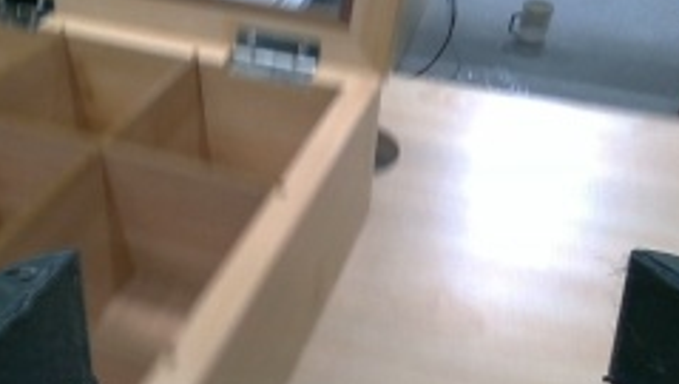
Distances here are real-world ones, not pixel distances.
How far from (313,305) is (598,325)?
117mm

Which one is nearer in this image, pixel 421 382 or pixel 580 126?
pixel 421 382

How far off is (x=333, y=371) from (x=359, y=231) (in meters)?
0.08

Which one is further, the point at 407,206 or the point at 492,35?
the point at 492,35

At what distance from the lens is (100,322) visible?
0.23 m

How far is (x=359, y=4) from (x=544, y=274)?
0.14 metres

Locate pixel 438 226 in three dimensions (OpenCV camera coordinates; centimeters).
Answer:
(4.7, 1.7, 29.7)

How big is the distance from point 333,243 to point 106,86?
0.14 metres

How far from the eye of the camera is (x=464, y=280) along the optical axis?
271 millimetres

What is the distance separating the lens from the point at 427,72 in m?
1.71

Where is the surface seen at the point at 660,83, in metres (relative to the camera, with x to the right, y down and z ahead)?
(0.842, -0.281, 1.704)

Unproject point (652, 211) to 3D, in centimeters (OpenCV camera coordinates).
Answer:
(15.1, 1.0, 31.0)

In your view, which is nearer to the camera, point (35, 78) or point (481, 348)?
point (481, 348)

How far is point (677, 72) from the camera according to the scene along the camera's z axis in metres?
1.76

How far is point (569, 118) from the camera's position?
0.37 metres

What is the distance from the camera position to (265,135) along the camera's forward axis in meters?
0.28

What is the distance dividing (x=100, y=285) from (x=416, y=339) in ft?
0.41

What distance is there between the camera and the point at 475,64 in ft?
5.76

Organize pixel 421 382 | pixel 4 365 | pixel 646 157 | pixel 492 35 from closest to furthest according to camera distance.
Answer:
pixel 4 365 → pixel 421 382 → pixel 646 157 → pixel 492 35

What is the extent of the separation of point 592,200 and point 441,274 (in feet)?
0.31

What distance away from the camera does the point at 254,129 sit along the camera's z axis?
277 mm

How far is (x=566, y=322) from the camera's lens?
255 mm

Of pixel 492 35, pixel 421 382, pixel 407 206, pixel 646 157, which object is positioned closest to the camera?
pixel 421 382
